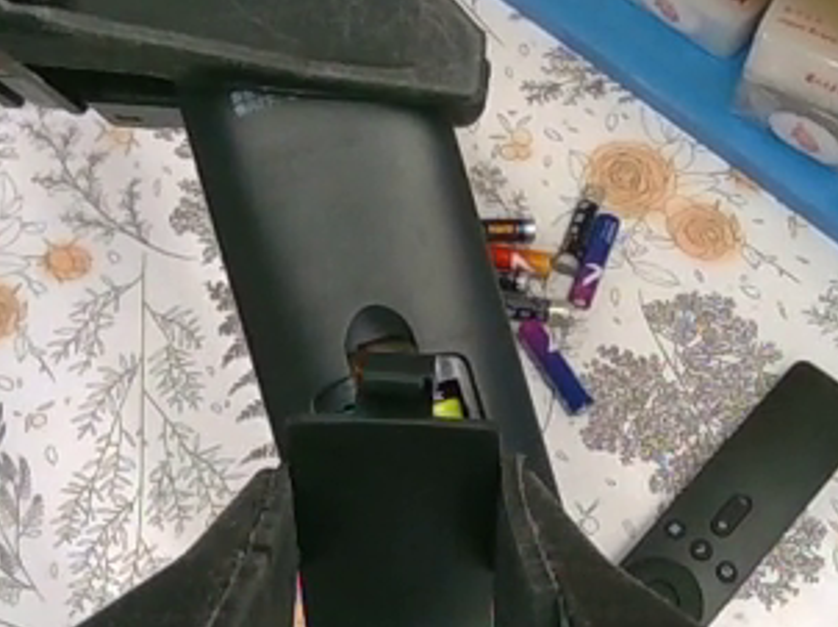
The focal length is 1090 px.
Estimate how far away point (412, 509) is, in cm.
14.6
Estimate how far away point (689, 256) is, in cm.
46.5
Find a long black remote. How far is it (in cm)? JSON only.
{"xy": [800, 434], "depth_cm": 41.8}
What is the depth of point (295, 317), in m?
0.186
